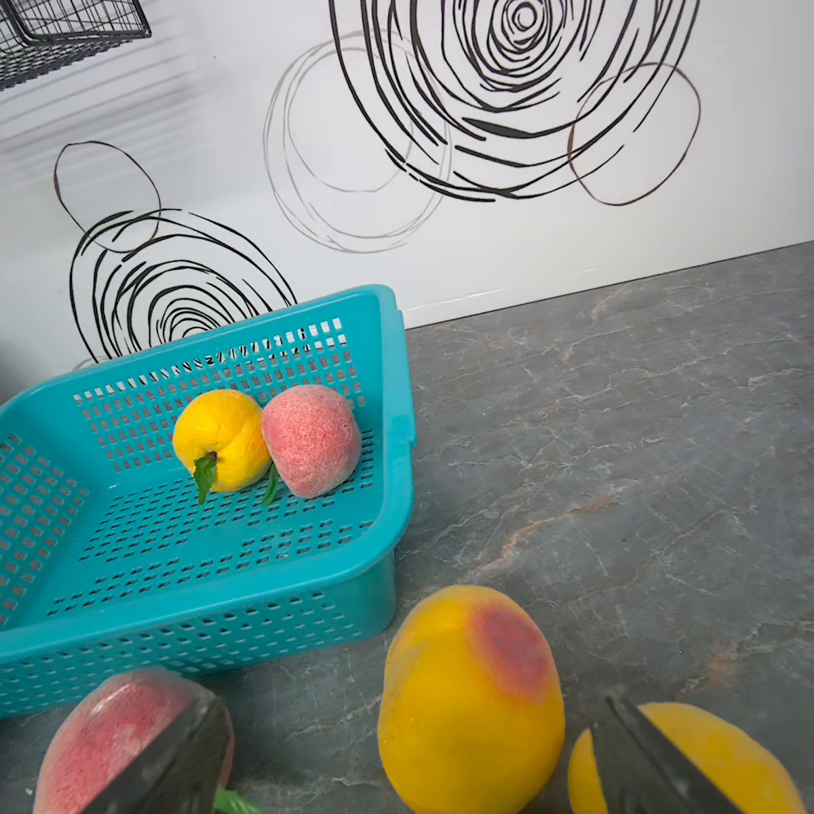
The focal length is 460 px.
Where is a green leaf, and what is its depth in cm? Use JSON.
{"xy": [205, 467], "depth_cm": 35.1}
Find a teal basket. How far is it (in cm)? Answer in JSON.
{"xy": [51, 569], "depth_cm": 36.7}
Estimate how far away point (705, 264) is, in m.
0.467
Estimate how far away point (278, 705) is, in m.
0.245
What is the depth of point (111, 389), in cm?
40.6
